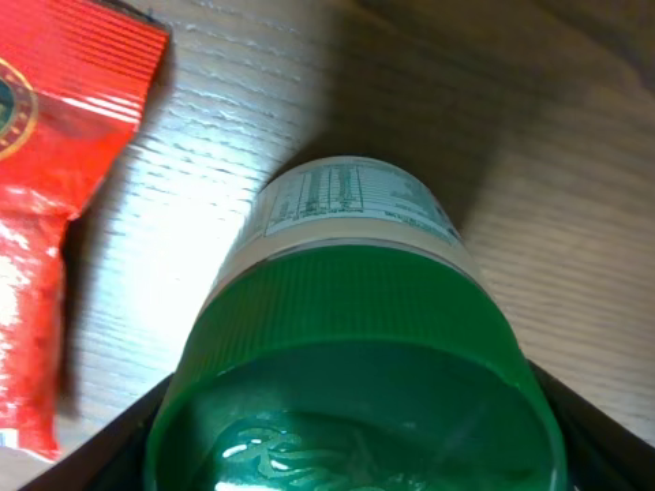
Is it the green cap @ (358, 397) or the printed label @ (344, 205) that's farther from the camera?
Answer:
The printed label lies farther out.
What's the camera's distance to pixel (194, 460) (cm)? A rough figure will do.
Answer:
Estimated at 6 centimeters.
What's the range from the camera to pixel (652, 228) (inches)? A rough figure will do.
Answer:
I'd estimate 5 inches.
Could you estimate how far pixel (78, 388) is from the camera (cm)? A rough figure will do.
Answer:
Depth: 17 centimeters.
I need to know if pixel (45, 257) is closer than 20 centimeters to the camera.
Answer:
Yes.
